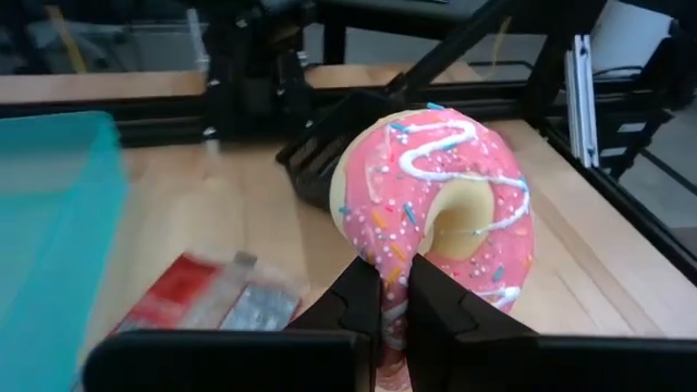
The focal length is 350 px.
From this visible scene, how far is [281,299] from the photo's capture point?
0.26 meters

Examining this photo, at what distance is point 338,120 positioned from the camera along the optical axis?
1.215 feet

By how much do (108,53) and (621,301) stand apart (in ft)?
9.09

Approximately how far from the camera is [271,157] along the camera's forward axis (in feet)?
1.25

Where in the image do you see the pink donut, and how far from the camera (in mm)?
(437, 207), 101 mm

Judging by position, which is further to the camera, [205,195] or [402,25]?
[402,25]

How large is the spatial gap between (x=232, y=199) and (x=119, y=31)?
9.294ft

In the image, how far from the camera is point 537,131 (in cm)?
46.7

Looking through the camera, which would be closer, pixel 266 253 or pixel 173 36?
pixel 266 253

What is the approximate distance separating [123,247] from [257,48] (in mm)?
213

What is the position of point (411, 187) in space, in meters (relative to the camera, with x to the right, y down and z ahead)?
(0.016, -0.003, 0.095)

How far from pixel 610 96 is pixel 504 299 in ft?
1.81

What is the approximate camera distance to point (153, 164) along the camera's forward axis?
0.36m

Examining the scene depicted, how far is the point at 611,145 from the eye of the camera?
0.55 metres

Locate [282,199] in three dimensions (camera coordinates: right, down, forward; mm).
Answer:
(-66, 0, 338)

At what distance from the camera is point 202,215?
1.038ft

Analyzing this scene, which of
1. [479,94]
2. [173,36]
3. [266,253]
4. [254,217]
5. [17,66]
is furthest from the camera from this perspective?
[173,36]

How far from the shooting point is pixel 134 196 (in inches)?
12.81
